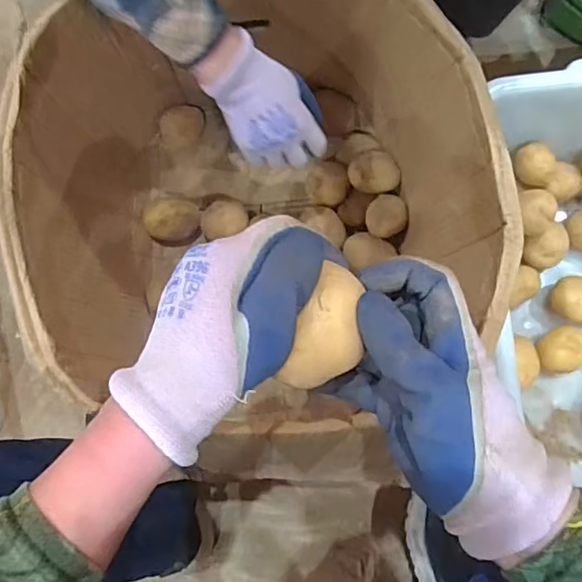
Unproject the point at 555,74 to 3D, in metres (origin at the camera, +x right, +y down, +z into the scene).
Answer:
(0.296, -0.243, 0.624)

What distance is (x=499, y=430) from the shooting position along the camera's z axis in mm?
260

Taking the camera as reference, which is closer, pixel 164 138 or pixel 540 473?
pixel 540 473

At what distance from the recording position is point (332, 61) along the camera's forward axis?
706mm

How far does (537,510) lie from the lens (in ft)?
0.812

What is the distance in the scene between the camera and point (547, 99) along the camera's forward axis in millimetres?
727

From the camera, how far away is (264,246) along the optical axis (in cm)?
27.7

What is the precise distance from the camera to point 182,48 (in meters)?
0.485

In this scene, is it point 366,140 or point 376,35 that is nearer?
point 376,35

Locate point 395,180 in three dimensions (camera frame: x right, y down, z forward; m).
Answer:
(0.137, -0.145, 0.724)

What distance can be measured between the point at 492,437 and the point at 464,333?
58 millimetres

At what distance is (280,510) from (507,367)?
361 mm

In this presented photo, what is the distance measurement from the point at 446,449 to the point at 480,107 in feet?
1.139

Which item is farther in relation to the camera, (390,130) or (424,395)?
(390,130)

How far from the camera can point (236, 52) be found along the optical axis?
0.504 m

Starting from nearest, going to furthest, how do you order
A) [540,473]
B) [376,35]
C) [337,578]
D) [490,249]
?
1. [540,473]
2. [490,249]
3. [376,35]
4. [337,578]

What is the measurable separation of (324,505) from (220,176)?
1.563 feet

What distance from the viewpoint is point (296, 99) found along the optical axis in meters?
0.553

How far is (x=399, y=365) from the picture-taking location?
0.268 metres

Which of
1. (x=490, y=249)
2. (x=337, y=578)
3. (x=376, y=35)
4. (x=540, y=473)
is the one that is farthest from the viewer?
(x=337, y=578)

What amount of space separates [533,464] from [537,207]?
0.507 metres

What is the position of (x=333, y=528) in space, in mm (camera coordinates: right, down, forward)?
(56, 310, 729)

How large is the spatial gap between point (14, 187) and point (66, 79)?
0.453 ft
